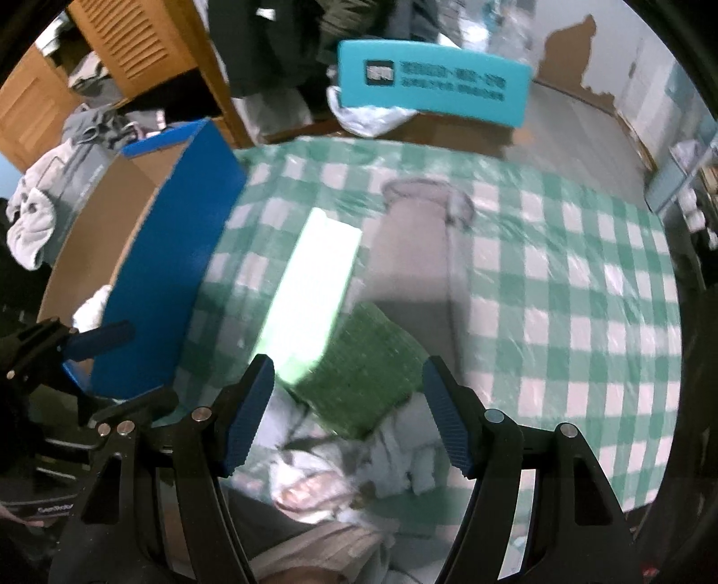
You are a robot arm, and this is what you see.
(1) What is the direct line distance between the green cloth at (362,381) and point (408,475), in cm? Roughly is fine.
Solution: 9
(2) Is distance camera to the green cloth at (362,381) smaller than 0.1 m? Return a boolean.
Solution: False
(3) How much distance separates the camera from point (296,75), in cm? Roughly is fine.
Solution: 45
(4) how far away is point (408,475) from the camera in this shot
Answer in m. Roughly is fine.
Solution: 0.17
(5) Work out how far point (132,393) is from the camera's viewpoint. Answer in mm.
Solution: 192
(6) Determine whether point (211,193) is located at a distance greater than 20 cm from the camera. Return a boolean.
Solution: True
